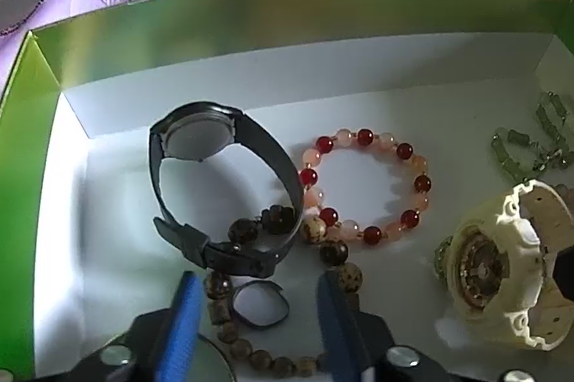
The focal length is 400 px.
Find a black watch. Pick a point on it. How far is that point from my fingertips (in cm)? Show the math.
Where the fingertips would meet: pixel (256, 283), depth ≈ 13.1 cm
Black watch: pixel (197, 130), depth ≈ 16.0 cm
Forward = object depth − fingertip depth = 16.0 − 13.1 = 2.9 cm
Right of the fingertips ≈ -2.4 cm
Down from the fingertips ≈ -5.5 cm
Total distance = √(forward² + right² + down²) = √(2.9² + (-2.4)² + (-5.5)²) = 6.7 cm
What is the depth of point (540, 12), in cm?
16.0
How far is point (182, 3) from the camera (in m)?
0.137
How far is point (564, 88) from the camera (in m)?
0.177
